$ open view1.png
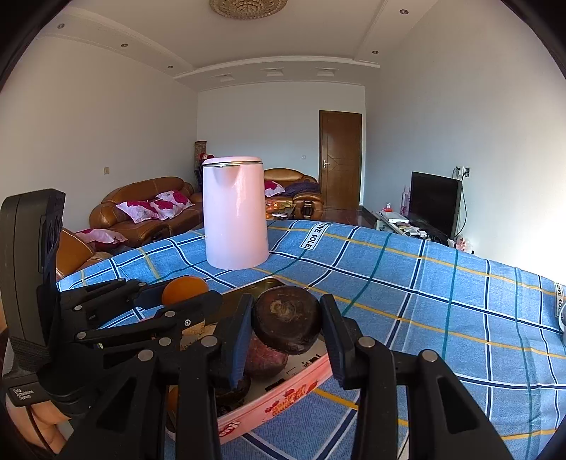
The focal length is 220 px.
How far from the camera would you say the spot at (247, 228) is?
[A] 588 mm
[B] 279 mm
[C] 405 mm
C
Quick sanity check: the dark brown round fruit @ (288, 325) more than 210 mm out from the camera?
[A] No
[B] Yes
A
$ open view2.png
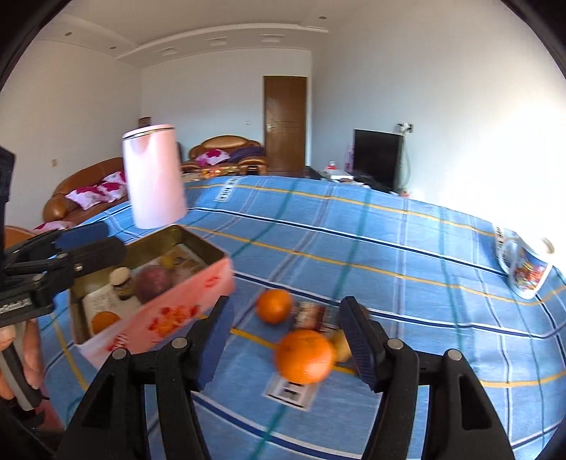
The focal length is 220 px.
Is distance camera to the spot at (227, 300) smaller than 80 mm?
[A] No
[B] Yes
A
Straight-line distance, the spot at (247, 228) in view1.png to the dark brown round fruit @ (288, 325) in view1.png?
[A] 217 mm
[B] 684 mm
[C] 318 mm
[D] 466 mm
C
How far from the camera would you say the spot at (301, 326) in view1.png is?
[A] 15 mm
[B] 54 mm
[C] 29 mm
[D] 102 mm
D
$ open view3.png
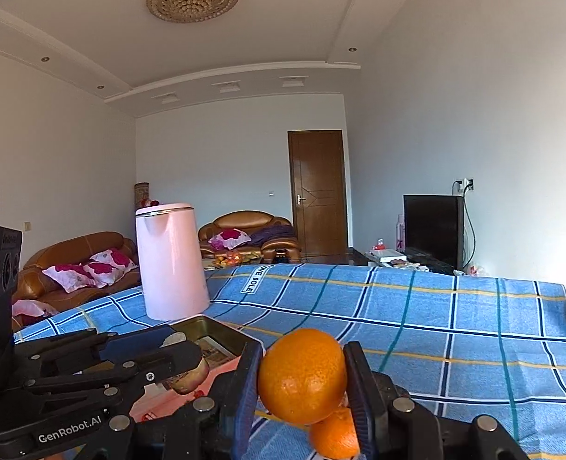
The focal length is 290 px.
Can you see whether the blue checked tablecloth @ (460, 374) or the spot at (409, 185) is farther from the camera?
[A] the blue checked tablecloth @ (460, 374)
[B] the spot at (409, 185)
B
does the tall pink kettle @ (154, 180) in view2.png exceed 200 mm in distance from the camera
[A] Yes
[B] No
A
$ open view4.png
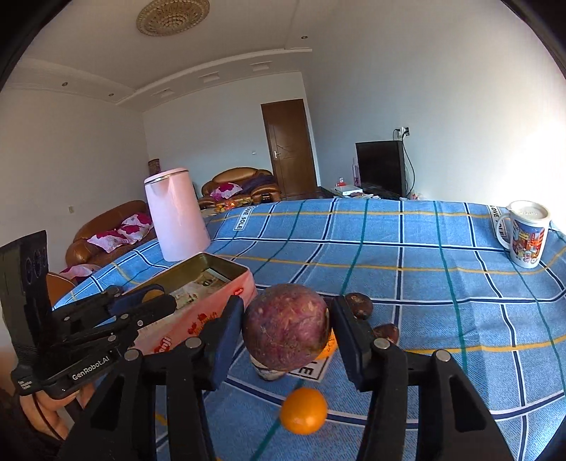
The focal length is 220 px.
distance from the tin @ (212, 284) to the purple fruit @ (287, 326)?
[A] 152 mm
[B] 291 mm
B
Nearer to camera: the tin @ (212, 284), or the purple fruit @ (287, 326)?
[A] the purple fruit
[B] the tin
A
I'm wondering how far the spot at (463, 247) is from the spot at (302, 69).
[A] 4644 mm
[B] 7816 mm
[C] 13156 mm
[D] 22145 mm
A
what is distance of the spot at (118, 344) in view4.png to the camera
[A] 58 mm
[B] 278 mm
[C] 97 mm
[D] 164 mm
C
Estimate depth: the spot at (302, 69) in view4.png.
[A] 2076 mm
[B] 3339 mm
B
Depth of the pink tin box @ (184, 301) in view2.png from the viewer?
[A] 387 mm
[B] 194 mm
B
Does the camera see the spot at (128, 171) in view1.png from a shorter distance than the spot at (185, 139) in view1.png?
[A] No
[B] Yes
B
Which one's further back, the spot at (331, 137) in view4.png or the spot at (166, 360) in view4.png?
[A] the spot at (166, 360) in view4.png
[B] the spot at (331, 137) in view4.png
B
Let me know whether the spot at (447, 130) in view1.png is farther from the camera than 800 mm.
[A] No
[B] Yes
B
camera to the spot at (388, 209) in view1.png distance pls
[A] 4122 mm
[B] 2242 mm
B
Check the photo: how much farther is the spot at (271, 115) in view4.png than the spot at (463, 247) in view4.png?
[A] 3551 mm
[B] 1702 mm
A
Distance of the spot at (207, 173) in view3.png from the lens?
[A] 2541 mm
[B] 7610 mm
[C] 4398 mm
C
